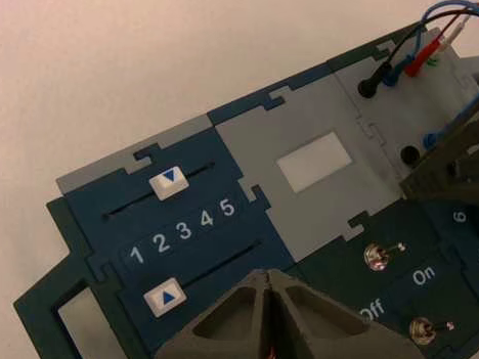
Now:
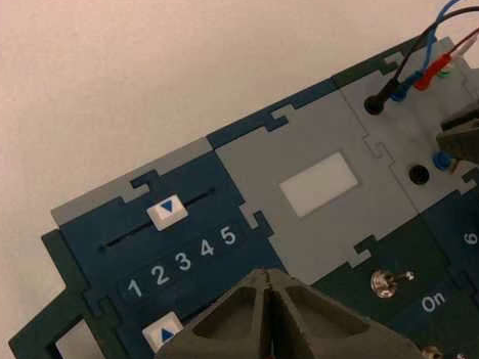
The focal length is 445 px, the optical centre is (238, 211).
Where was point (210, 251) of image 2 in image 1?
[210, 221]
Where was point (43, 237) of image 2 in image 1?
[48, 204]
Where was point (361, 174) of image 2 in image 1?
[355, 153]
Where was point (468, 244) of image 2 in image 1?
[456, 222]
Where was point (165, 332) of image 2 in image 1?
[166, 295]
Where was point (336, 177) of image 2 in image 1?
[330, 155]
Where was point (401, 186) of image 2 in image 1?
[393, 165]
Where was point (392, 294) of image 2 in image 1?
[384, 266]
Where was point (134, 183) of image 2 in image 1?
[137, 155]
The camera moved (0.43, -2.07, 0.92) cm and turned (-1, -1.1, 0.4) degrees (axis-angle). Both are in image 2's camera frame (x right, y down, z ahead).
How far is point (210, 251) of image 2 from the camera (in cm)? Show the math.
Same point in image 1: (210, 221)
Lens distortion: small
Corrected for the turn = (210, 221) rotated by (1, 1.1, -0.4) degrees = (219, 213)
Shift in y = 213 - 251 = -38 px
Pixels from centre = 213 - 211 = 2 px
Depth = (focal length × move down - pixels from centre × move ahead) / shift = (445 × (-2.07) - 2 × 0.92) / (-38) = (-921.15 - 1.84) / (-38) = -922.99 / (-38) = 24.3 cm
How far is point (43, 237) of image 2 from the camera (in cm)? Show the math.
Same point in image 1: (48, 204)
Lens distortion: small
Corrected for the turn = (48, 204) rotated by (1, 1.1, -0.4) degrees = (58, 198)
Shift in y = 198 - 237 = -39 px
Pixels from centre = 198 - 211 = -13 px
Depth = (focal length × move down - pixels from centre × move ahead) / shift = (445 × (-2.07) - (-13) × 0.92) / (-39) = (-921.15 - (-11.96)) / (-39) = -909.19 / (-39) = 23.3 cm
